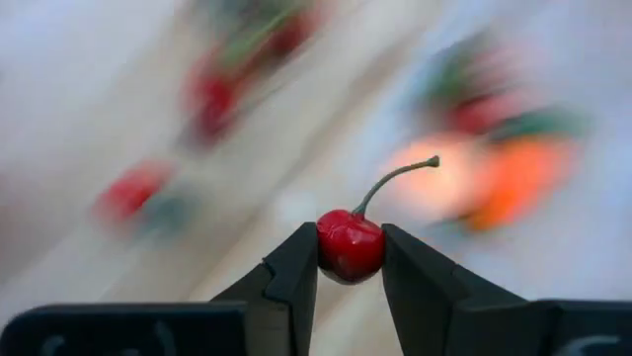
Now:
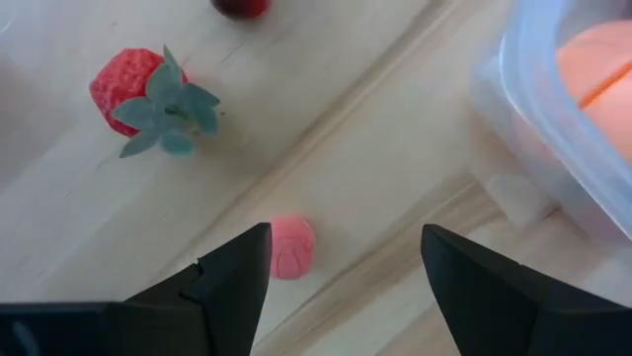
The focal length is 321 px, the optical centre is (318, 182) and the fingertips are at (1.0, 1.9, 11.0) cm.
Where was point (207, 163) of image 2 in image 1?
[186, 243]
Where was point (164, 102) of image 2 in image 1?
[158, 201]
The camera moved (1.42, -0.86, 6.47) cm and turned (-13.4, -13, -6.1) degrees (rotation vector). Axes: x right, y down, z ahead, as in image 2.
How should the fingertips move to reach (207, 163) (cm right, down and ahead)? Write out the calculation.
Match in image 1: (186, 243)
Lens distortion: small
With the camera's turn undone = (186, 243) rotated by (13.4, 13, 6.1) degrees = (265, 156)
Shift in x = 265 - 207 = 58 px
Pixels from centre = 265 - 318 = -53 px
Depth = (focal length * move right - pixels from centre * move ahead) / shift = (321 * 1.42 - (-53) * 6.47) / 58 = (455.82 - (-342.91)) / 58 = 798.73 / 58 = 13.8 cm
Right of the camera = (x - centre x) * depth / focal length = (207 - 318) * 13.8 / 321 = -4.8 cm
Down from the camera = (y - centre y) * depth / focal length = (163 - 182) * 13.8 / 321 = -0.8 cm
Offset = (right, down, depth) - fingertips = (-4.8, -0.8, 13.8) - (1.0, 1.9, 11.0) = (-5.8, -2.7, 2.8) cm
If I closed now, would that point be between the fingertips? no
